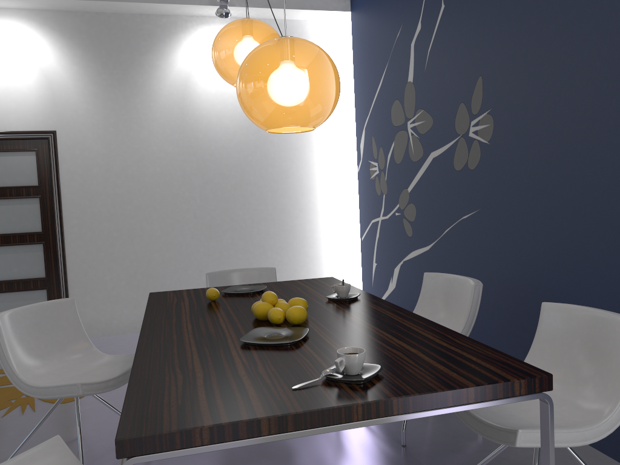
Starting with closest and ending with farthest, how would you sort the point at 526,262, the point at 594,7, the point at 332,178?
the point at 594,7, the point at 526,262, the point at 332,178

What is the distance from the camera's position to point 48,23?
5138mm

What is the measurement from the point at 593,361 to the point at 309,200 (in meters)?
4.07

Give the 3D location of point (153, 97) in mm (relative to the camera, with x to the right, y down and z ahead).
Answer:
(-1577, -1363, 5409)

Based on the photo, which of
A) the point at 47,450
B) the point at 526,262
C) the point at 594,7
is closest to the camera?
the point at 47,450

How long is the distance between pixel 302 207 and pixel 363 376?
14.6 ft

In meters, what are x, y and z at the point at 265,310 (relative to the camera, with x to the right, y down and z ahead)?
(-0.18, 0.32, 2.23)

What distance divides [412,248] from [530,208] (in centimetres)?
158

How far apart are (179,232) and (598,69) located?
163 inches

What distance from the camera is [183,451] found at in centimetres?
122

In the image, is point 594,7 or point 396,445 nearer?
point 594,7

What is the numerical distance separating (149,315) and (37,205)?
133 inches

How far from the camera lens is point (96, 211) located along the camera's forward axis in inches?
210

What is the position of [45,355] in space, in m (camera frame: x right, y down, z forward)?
(-1.36, 0.63, 2.77)

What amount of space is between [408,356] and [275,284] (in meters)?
1.63

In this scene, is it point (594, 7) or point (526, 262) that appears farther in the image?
point (526, 262)

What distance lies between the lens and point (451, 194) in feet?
12.5

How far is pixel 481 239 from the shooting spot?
137 inches

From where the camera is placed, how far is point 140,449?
1.19 metres

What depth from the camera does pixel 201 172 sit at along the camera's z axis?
219 inches

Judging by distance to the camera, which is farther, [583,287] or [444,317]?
[444,317]

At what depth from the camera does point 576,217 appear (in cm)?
265

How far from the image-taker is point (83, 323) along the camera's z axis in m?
5.35
